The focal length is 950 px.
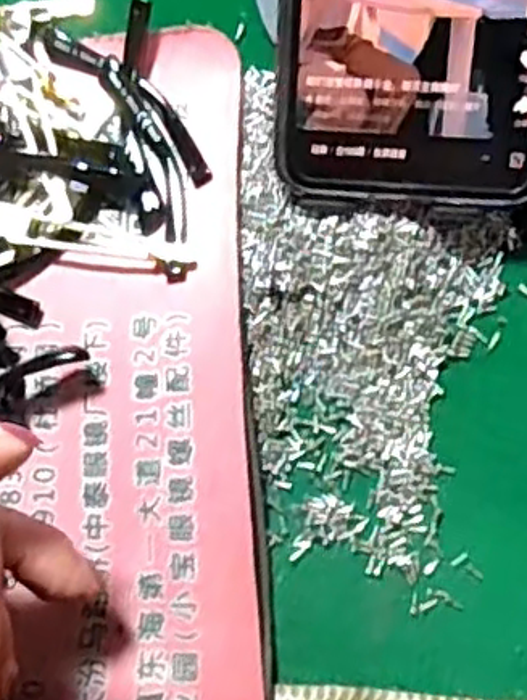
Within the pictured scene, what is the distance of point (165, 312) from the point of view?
281 mm

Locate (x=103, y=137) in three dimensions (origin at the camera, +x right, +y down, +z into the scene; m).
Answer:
(-0.051, -0.068, 0.296)

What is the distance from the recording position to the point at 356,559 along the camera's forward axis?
10.76 inches

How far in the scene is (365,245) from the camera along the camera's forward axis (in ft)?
0.898

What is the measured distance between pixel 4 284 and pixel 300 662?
0.139m

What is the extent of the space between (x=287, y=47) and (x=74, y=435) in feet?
0.416

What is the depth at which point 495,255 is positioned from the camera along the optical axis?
11.28 inches

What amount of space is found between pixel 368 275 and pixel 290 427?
0.050 m

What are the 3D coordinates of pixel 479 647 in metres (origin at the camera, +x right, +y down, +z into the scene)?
(0.060, 0.082, 0.269)

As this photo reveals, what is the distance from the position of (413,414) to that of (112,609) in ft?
0.333

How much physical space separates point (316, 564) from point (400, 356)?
6.4 centimetres

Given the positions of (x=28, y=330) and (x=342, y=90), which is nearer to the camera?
(x=342, y=90)

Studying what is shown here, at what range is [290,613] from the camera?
27.2 centimetres

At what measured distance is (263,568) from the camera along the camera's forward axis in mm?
271

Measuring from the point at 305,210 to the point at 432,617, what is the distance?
12.1 centimetres

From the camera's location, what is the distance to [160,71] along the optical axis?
11.66 inches

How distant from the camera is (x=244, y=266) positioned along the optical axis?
0.277 m

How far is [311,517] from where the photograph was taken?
275 millimetres

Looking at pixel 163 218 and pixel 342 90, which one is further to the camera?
pixel 163 218

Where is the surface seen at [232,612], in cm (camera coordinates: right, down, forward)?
(-0.8, 7.0, 26.1)
